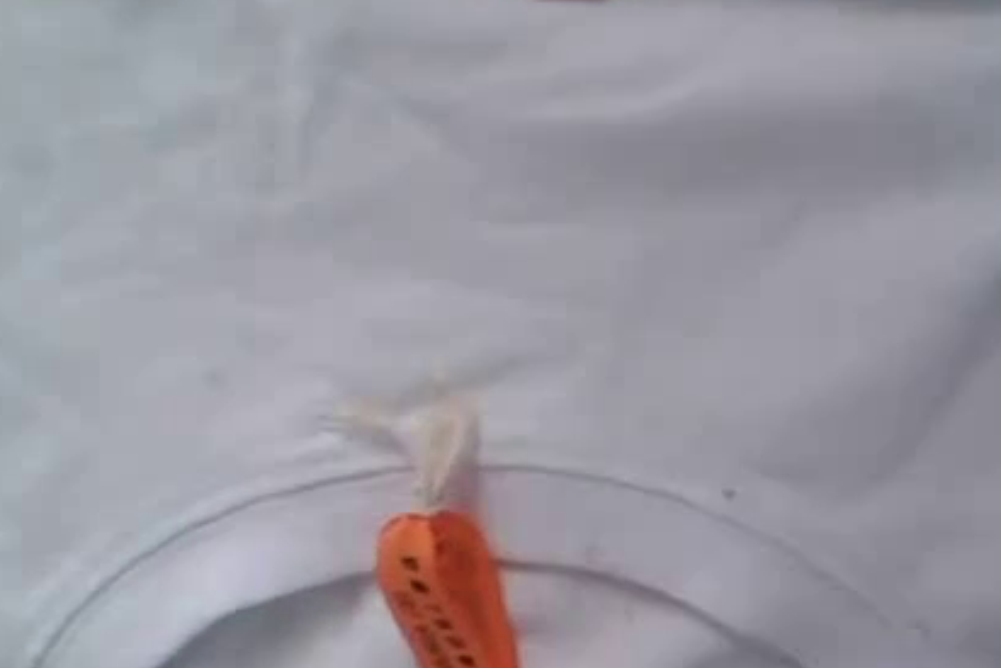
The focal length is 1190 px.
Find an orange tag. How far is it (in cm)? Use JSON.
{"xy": [436, 567], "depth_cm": 20.2}
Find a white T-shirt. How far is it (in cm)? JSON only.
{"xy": [931, 348], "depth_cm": 19.8}
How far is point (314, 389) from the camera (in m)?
0.212
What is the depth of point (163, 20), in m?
0.195
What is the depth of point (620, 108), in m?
0.192
